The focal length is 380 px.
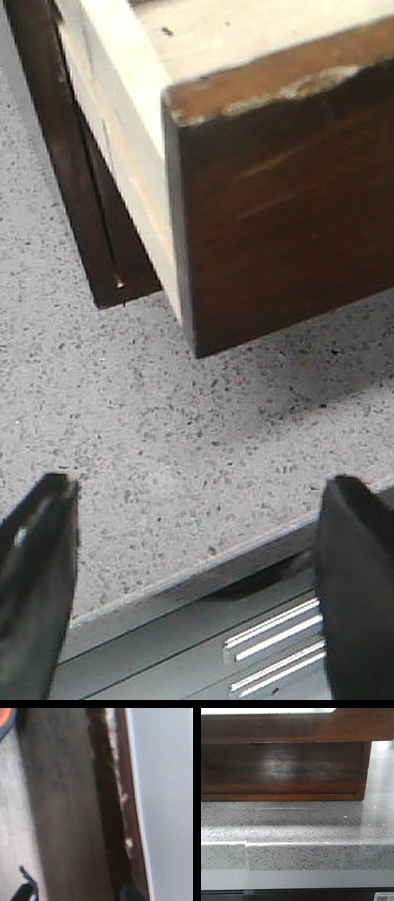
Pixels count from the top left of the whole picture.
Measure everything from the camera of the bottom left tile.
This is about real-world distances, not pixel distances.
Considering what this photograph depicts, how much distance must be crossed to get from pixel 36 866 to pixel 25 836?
1.9 cm

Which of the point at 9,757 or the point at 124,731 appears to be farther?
the point at 9,757

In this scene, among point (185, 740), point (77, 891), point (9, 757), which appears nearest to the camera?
point (185, 740)

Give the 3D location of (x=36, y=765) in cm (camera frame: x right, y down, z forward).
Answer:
(-3.4, -2.2, 21.7)

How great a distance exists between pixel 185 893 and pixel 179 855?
14mm

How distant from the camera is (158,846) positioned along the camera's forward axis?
0.141 meters

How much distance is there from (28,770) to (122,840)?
3.50 inches

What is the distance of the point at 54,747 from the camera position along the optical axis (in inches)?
8.88

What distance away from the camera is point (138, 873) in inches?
5.77

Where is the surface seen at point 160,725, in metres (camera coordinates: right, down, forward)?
(0.021, -0.026, 0.128)

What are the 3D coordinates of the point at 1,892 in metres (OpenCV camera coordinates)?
(-0.050, 0.046, 0.200)

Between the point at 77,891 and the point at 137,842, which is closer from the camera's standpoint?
the point at 137,842

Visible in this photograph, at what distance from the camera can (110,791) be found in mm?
142

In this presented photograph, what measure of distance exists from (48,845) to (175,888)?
0.100m

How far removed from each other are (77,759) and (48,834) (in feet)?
0.165

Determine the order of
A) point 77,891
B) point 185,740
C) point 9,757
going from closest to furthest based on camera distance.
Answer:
point 185,740
point 9,757
point 77,891

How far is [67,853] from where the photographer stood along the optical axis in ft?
0.765

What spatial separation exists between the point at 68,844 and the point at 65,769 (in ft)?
0.149

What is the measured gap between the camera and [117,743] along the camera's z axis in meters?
0.136

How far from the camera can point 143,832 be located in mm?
143

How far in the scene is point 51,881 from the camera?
0.224m

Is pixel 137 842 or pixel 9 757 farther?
pixel 9 757

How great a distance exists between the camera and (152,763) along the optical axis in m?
0.134
